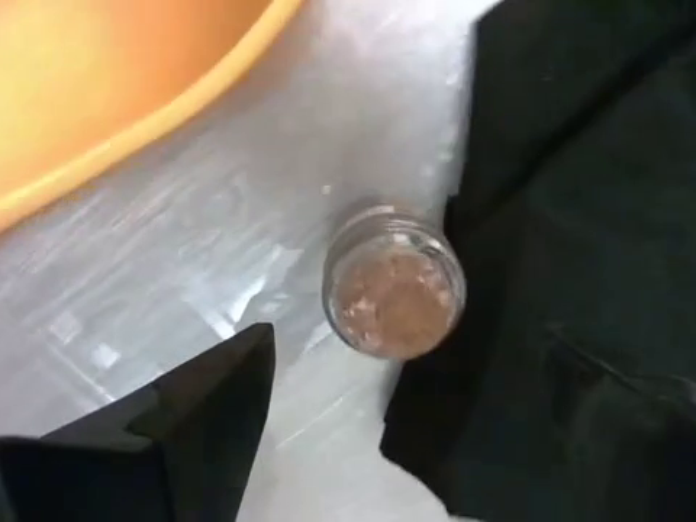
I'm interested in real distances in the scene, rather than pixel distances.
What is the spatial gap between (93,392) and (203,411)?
0.540ft

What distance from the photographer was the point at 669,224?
13.5 centimetres

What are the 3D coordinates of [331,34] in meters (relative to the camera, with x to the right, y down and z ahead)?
(-0.005, -0.076, 0.158)

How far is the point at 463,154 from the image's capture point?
15.9cm

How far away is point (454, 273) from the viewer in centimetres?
12.6

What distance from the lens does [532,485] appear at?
13.9 centimetres

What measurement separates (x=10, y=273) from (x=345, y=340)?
0.477 feet

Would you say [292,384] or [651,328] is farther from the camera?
[292,384]

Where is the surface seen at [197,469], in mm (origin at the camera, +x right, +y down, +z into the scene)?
(-22, 30, 68)

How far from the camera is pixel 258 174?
173 mm

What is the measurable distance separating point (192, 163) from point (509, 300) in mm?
120

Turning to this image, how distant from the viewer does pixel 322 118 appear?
0.544 ft

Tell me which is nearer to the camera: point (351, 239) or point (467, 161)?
point (351, 239)

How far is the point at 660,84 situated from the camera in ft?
0.434

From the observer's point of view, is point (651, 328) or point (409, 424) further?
point (409, 424)

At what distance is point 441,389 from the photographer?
0.155m

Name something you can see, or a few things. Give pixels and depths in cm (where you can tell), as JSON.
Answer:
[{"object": "yellow bin", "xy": [47, 103], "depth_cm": 16.9}, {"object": "black cloth", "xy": [657, 219], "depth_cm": 13.5}, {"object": "small clear-topped spice jar", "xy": [392, 295]}]

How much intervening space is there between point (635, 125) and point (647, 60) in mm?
21
